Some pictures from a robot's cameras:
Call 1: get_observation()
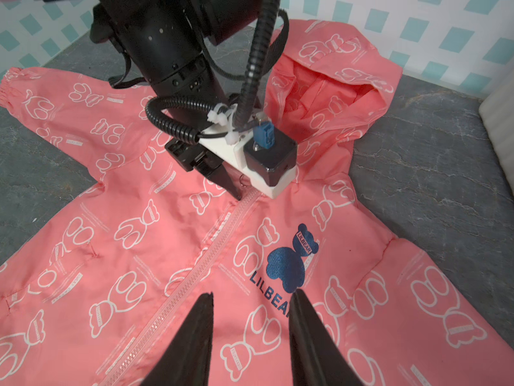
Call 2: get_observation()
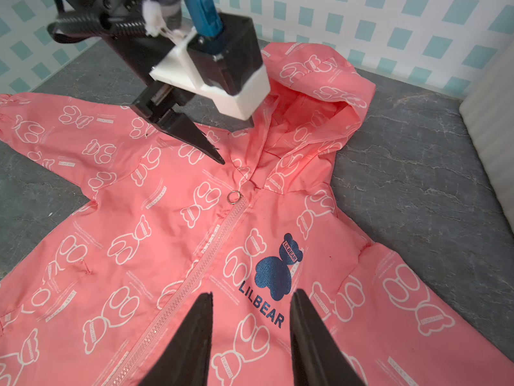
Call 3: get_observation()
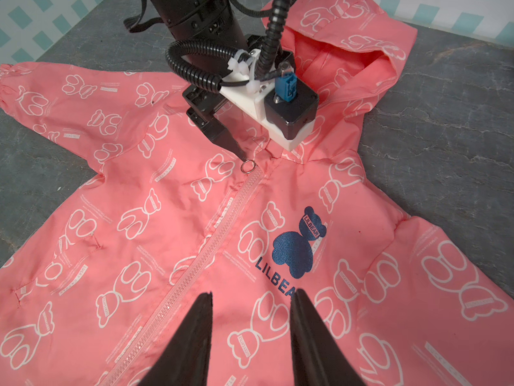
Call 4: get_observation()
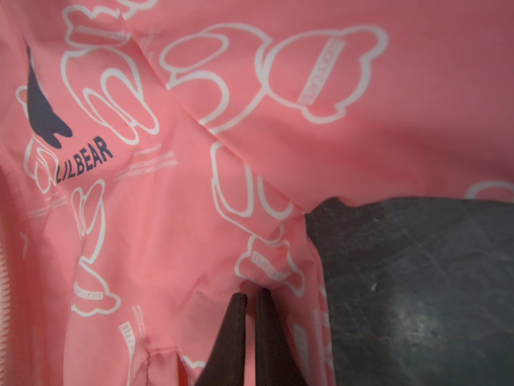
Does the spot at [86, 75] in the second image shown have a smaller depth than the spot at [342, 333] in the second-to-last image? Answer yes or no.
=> no
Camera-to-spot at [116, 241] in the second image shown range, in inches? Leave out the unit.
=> 11.6
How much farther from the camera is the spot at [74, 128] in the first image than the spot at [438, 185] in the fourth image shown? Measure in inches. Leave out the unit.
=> 11.5
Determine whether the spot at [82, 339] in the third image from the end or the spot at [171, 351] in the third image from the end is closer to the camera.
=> spot at [171, 351] in the third image from the end
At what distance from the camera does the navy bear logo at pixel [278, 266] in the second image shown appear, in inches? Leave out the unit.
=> 10.4
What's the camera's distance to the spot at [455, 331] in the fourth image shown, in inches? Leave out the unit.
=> 3.1
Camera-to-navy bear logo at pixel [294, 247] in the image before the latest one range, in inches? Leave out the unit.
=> 9.5
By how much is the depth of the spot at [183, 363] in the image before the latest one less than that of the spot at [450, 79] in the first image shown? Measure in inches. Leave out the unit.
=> 12.6
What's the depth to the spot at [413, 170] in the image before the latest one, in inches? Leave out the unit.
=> 10.8
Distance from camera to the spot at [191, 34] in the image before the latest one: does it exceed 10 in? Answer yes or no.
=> no
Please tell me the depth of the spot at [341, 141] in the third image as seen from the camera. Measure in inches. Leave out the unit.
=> 10.6
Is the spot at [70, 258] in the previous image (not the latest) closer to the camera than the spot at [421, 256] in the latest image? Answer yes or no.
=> no
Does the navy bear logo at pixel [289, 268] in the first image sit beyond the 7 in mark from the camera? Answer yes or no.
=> yes
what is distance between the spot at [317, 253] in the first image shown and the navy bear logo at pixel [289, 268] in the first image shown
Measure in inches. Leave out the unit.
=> 1.4
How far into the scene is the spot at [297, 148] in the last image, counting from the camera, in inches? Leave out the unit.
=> 2.8
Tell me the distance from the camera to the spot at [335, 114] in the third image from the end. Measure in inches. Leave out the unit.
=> 13.4
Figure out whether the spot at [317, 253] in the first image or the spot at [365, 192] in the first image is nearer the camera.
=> spot at [317, 253] in the first image
